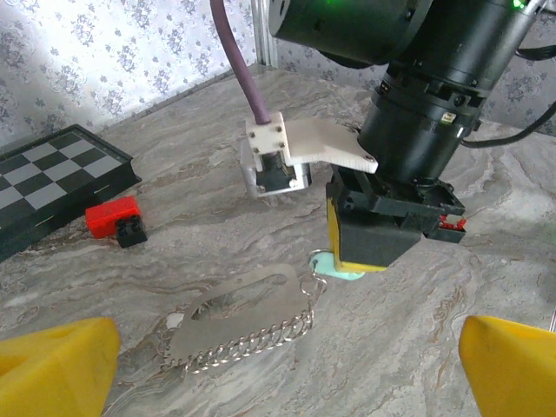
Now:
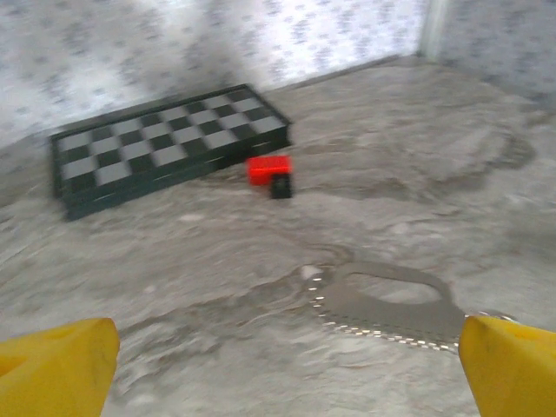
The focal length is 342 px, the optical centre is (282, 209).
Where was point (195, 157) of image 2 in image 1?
[19, 224]
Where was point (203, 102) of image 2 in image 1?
[20, 157]
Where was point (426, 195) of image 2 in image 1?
[285, 201]
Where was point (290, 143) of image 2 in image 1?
[138, 180]
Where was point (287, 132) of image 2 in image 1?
[132, 168]
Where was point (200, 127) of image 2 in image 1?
[19, 186]
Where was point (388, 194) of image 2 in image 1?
[248, 209]
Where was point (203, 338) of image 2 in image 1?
out of view
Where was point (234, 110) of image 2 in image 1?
[61, 158]
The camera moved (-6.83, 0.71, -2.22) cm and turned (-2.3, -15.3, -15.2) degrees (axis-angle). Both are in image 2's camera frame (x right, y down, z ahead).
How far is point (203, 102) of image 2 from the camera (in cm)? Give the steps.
In image 1: (20, 157)
Lens distortion: small
Corrected for the turn = (20, 157) rotated by (2.3, 15.3, 15.2) degrees = (161, 104)
Parallax in x = 161 - 203 = -42 px
Pixels from centre = 161 - 282 = -121 px
Depth = (focal length * move right - pixels from centre * move ahead) / parallax = (342 * (-6.83) - (-121) * (-2.22)) / (-42) = (-2335.86 - 268.62) / (-42) = -2604.48 / (-42) = 62.0 cm
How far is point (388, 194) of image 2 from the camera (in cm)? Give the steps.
In image 1: (248, 209)
Lens distortion: small
Corrected for the turn = (248, 209) rotated by (2.3, 15.3, 15.2) degrees = (342, 198)
Parallax in x = 342 - 388 = -46 px
Pixels from centre = 342 - 282 = 60 px
Depth = (focal length * move right - pixels from centre * move ahead) / parallax = (342 * (-6.83) - 60 * (-2.22)) / (-46) = (-2335.86 - (-133.2)) / (-46) = -2202.66 / (-46) = 47.9 cm
